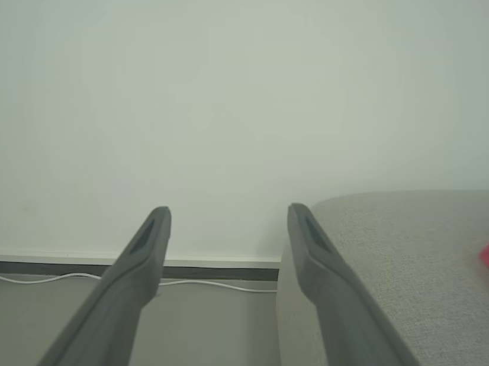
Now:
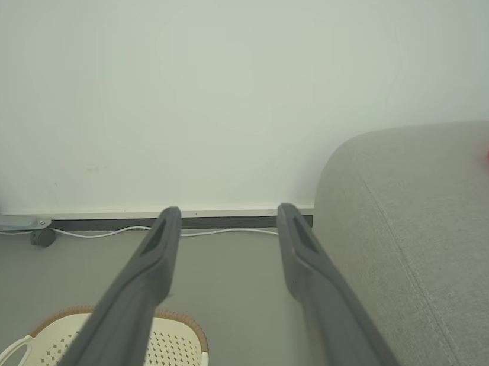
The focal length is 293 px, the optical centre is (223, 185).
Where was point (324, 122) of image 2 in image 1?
[293, 174]
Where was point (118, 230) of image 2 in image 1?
[59, 276]
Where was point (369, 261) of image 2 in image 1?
out of view
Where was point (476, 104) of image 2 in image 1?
[455, 165]
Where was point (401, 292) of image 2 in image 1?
out of view
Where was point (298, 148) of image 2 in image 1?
[264, 199]
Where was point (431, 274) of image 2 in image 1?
out of view
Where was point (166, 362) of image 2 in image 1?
out of view
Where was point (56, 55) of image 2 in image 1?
out of view
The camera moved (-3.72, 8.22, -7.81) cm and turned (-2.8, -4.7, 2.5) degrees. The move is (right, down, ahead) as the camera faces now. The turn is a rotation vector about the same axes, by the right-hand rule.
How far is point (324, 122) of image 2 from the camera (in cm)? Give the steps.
Same point in image 1: (293, 174)
Lens distortion: small
With the camera's turn undone = (293, 174) rotated by (2.8, 4.7, -2.5) degrees = (318, 156)
Shift in y = 156 - 122 = 34 px
Pixels from centre = 156 - 185 = -29 px
Depth = (focal length · move down - pixels from centre · move ahead) / shift = (293 · 8.22 - (-29) · (-7.81)) / 34 = (2408.46 - 226.49) / 34 = 2181.97 / 34 = 64.2 cm
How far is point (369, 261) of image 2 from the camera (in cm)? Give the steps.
Same point in image 1: out of view, so can't triangulate
Estimated depth ≈ 31.7 cm
